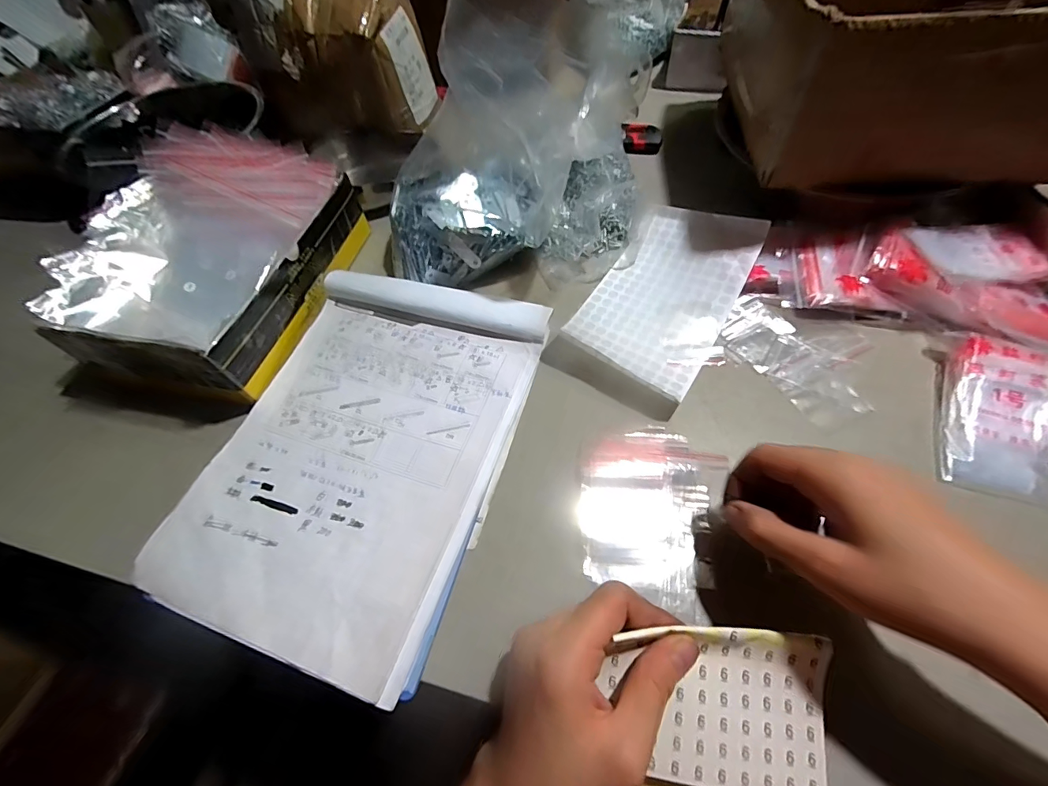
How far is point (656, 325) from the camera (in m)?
0.397
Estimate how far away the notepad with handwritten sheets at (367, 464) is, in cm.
34.9
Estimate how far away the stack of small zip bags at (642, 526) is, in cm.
31.4
